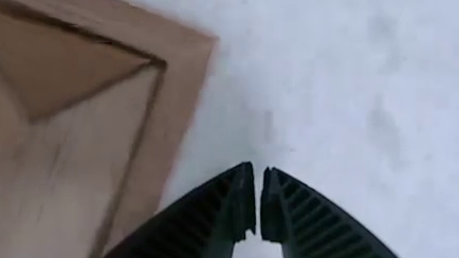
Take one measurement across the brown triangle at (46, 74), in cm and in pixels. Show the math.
Actual span ≈ 2.8 cm
Opposite edges: (29, 119), (66, 23)
Span in pixels = √((66 - 29)² + (119 - 23)²) = 103 px
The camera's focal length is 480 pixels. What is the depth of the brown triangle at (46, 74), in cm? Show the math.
Distance from the camera = focal length · actual span / span in pixels = 480 · 2.8 / 103 = 13.0 cm
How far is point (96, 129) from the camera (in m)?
0.127
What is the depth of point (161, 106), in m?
0.121
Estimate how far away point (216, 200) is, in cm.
11.3
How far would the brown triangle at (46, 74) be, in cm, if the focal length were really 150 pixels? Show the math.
Distance from the camera = focal length · actual span / span in pixels = 150 · 2.8 / 103 = 4.1 cm
